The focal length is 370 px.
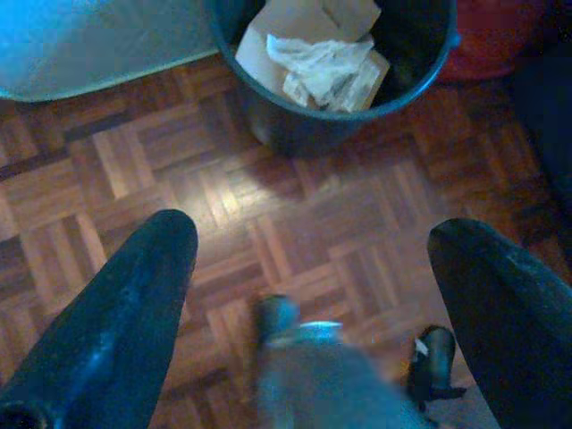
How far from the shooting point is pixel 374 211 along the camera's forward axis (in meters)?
0.639

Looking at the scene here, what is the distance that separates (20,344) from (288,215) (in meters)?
0.474

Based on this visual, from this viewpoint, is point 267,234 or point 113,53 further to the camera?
point 267,234

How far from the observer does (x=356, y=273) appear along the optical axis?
2.053ft

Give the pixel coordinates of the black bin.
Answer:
(335, 112)

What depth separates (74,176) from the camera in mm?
597

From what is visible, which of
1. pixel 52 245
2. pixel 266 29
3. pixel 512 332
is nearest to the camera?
pixel 512 332

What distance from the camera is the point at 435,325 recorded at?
0.624 metres

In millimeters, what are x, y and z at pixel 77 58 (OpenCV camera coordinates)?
(-292, -219, 492)

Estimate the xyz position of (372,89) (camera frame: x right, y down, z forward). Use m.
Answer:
(0.109, -0.167, 0.471)

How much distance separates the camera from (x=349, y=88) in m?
0.463

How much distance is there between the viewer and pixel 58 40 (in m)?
0.441

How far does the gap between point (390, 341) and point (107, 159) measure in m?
0.571

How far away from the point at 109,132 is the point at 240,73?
34.5 centimetres

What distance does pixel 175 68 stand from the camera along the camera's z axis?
0.621 meters

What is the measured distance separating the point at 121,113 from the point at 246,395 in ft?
1.690

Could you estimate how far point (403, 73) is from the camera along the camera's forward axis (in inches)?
17.65

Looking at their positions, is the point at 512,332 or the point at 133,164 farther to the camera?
the point at 133,164
